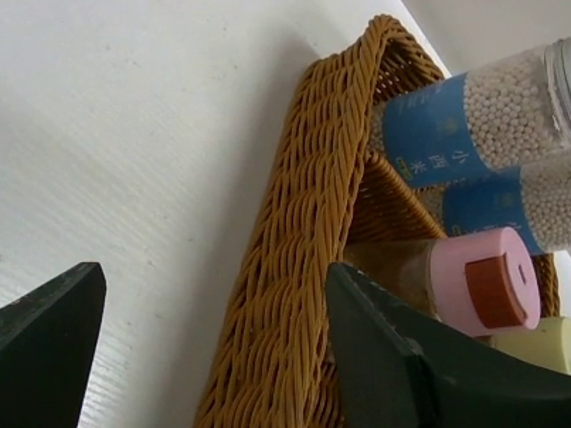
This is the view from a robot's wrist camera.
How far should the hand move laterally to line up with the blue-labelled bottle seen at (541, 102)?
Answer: right 15.8 cm
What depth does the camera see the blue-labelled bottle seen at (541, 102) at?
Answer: 27.0 cm
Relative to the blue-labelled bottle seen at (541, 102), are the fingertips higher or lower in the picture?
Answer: lower
